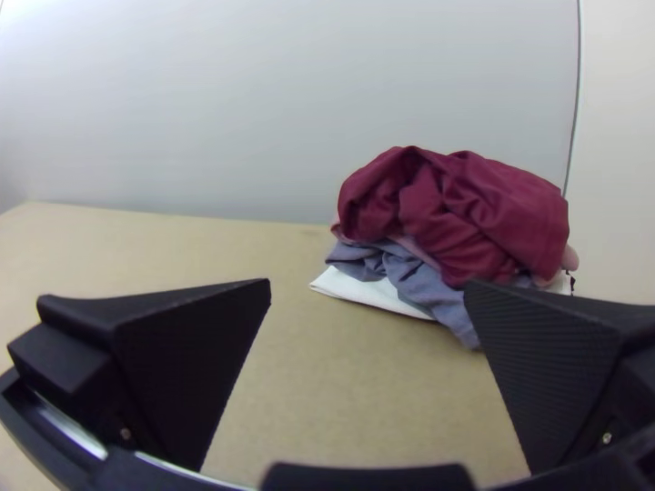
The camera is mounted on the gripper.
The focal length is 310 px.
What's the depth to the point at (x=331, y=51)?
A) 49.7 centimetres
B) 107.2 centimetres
A

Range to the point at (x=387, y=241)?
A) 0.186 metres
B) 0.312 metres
B

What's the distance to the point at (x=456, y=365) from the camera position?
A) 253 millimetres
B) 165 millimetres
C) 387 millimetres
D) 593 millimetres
A

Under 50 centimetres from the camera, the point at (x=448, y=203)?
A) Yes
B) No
A

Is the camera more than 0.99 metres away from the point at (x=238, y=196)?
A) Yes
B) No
B

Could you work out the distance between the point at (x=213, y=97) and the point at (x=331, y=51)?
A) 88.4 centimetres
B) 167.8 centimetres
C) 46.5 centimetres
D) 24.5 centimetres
D

